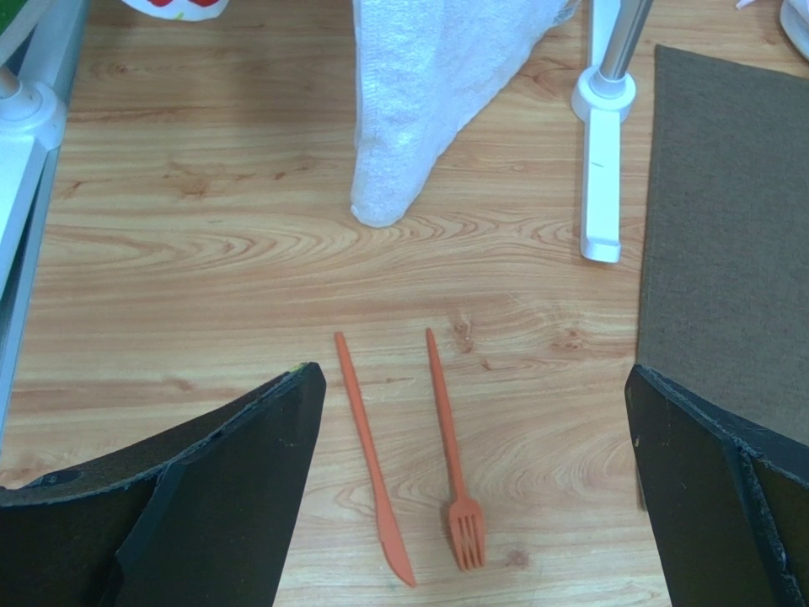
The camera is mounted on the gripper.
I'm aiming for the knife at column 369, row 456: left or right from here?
Going by the photo, left.

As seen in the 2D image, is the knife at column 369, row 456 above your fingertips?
No.

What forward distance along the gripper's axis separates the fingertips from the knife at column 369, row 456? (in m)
The knife at column 369, row 456 is 0.089 metres ahead.

